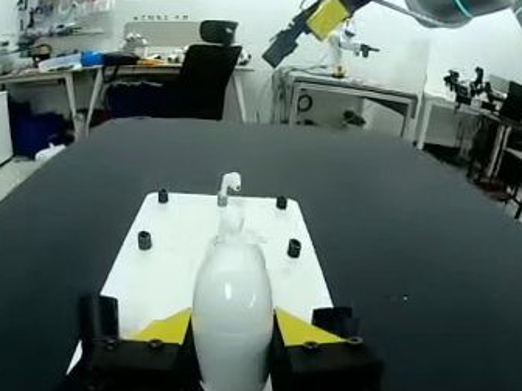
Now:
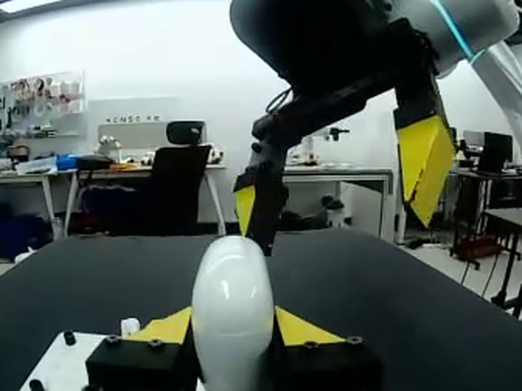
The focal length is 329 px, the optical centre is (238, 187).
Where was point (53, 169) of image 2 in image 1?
[77, 66]
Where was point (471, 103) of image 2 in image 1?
[504, 46]
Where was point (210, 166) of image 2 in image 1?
[238, 67]
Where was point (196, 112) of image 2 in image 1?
[228, 12]
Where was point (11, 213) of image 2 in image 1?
[31, 111]
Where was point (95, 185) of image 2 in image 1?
[120, 81]
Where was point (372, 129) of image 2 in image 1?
[401, 53]
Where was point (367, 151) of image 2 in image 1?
[394, 73]
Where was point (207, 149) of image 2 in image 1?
[238, 50]
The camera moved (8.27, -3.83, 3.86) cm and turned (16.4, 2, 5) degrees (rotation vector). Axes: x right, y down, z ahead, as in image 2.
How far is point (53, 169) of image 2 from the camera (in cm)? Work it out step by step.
Match in image 1: (77, 66)
Lens distortion: too large to triangulate
Estimated depth ≈ 246.2 cm
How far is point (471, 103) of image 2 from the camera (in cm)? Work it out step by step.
Match in image 1: (504, 46)
Lens distortion: too large to triangulate
Estimated depth ≈ 314.9 cm
